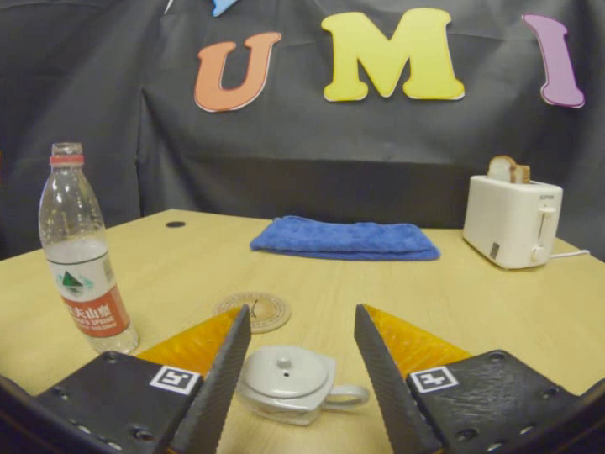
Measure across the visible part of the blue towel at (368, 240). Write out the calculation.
True span ≈ 36.5 cm
Edges: (259, 234), (434, 245)
Apparent span = sqrt((434 - 259)^2 + (245 - 234)^2) = 175 px
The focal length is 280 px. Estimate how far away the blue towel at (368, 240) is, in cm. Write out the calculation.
Distance = focal length * true span / apparent span = 280 * 36.5 / 175 = 58.4 cm
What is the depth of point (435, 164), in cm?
60.2
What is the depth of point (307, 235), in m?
0.581
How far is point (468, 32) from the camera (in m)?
0.455
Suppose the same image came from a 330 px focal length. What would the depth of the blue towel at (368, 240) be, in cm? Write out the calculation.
Distance = focal length * true span / apparent span = 330 * 36.5 / 175 = 68.8 cm
